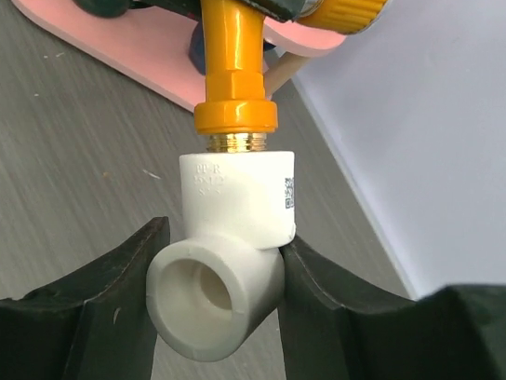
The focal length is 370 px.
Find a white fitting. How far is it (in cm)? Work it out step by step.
Position in the image: (227, 201)
Opposite edges: (199, 360), (241, 152)
Span in pixels = sqrt((241 - 199)^2 + (360 - 152)^2) = 212 px
Real span: about 6.1 cm
Distance from the camera = focal length * real span / span in pixels = 370 * 6.1 / 212 = 10.6 cm
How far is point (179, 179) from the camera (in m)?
0.47
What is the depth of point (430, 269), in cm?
60.9
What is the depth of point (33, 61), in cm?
42.5
